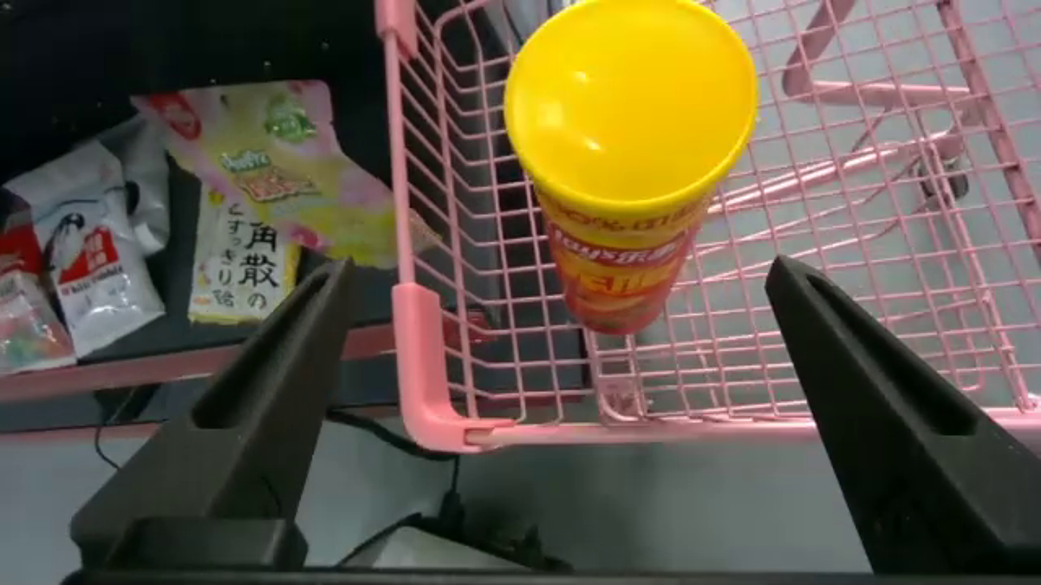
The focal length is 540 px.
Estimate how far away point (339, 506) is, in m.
1.066
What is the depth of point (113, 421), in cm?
111.9
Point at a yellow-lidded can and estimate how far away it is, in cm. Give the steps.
Location: (630, 83)
Opposite edges: (506, 95), (710, 200)
Span in pixels = sqrt((710 - 506)^2 + (200 - 95)^2) = 229 px
Real span ≈ 6.7 cm
Distance = focal length * real span / span in pixels = 540 * 6.7 / 229 = 15.8 cm
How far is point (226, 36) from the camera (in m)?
0.322
